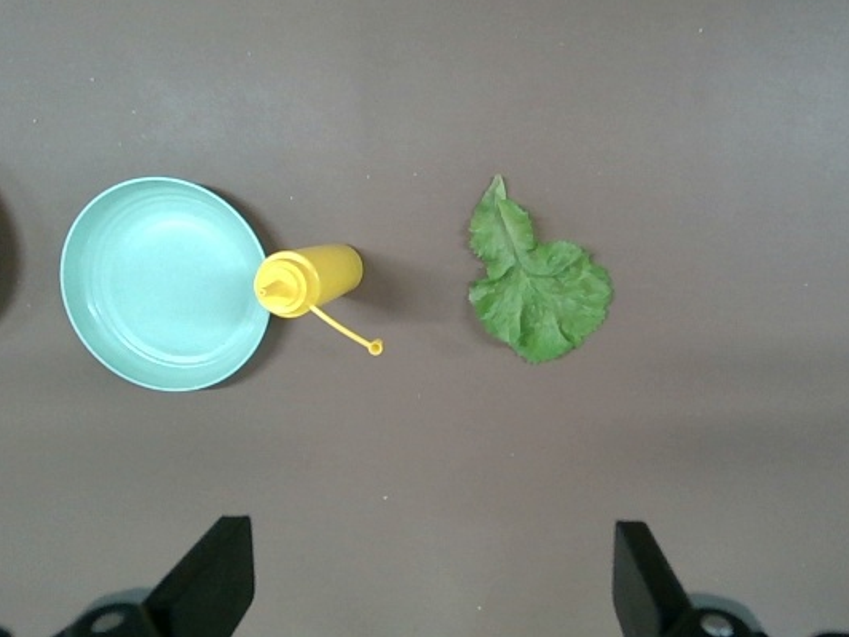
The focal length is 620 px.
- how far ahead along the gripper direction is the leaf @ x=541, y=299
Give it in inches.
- approximately 16.0 inches
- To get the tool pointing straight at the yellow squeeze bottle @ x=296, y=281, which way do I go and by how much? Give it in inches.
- left 4.5 inches, up 1.9 inches
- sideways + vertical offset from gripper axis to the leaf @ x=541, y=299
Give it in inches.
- right 2.8 inches, up 0.9 inches
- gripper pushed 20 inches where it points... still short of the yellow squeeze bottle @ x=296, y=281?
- no
